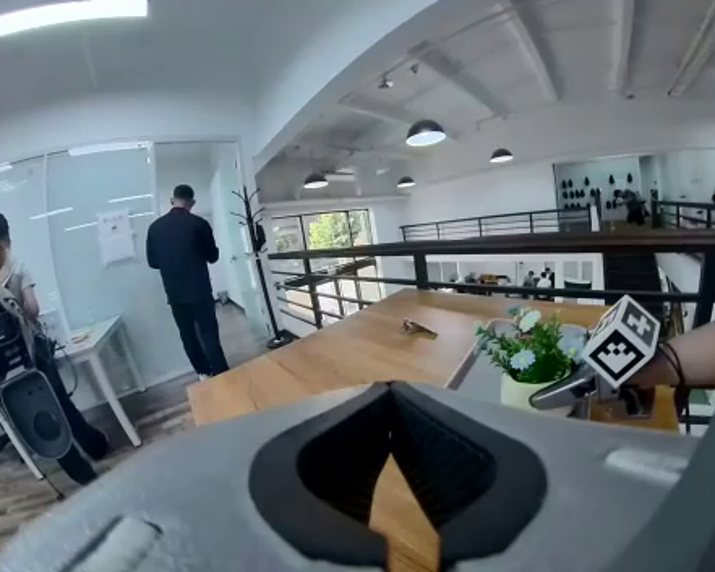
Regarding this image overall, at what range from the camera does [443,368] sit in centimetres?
56.3

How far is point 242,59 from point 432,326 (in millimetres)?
3702

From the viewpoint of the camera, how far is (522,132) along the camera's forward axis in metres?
4.59

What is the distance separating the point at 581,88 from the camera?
2.88 meters

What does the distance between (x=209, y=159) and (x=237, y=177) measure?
423mm

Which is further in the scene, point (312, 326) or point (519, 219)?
point (519, 219)

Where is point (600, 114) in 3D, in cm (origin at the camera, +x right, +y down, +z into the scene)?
(541.8, -384.9, 310.8)

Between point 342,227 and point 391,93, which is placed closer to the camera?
point 391,93

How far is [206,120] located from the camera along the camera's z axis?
7.326 feet

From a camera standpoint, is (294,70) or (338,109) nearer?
(294,70)

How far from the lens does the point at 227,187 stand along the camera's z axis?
283.6 centimetres

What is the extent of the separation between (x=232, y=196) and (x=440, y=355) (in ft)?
10.29

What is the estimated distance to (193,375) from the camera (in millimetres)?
2421

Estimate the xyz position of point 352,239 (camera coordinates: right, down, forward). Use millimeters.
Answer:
(-179, -1550, 8010)

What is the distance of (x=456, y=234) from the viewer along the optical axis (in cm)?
735.4

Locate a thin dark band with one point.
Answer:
(672,367)

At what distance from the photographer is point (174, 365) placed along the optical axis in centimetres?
237.8

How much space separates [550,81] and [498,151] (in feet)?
6.12
